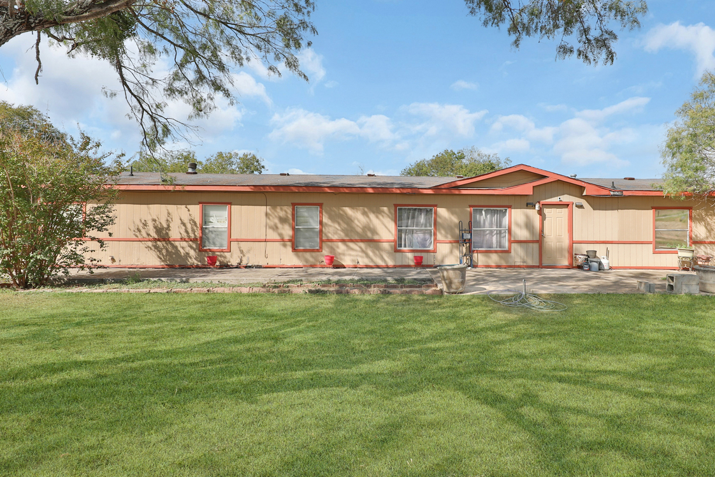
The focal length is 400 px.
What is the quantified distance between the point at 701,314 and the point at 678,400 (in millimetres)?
4433

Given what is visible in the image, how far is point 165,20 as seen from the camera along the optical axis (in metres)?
7.81

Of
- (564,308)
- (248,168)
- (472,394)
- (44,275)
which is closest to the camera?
(472,394)

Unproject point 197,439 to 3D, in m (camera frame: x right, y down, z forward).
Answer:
(-1.12, 1.43, 3.12)

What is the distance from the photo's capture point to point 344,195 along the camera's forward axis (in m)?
13.3

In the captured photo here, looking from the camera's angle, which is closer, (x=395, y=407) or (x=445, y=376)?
(x=395, y=407)

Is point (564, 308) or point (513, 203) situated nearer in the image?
point (564, 308)

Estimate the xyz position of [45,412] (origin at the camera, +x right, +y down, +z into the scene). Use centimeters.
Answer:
(-251, 140, 366)

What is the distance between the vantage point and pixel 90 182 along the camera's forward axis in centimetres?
1033

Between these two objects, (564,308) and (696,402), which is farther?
(564,308)

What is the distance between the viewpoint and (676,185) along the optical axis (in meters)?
11.5

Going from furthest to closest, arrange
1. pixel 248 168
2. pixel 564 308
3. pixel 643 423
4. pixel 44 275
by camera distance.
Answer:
pixel 248 168
pixel 44 275
pixel 564 308
pixel 643 423

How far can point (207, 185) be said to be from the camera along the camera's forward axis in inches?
525

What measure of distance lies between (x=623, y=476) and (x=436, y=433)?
4.00 feet

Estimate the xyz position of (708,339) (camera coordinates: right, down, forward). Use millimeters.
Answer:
(4856, 1389, 5177)

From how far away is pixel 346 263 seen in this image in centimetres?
1329

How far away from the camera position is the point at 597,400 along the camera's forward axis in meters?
3.47

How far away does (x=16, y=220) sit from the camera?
924 centimetres

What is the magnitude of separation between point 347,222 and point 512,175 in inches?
222

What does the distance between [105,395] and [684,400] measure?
520cm

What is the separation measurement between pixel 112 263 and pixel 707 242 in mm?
19322

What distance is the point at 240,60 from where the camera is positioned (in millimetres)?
8635

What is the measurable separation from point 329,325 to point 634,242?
1172cm
